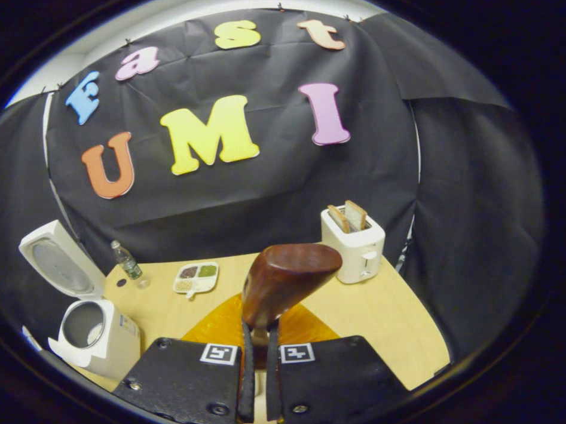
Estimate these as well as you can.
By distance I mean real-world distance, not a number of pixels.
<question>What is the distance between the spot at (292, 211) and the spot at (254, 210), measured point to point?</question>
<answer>Approximately 15.6 centimetres.</answer>
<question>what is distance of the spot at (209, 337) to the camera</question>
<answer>Approximately 7.2 centimetres.</answer>
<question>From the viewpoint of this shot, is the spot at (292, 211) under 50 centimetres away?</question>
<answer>No.</answer>
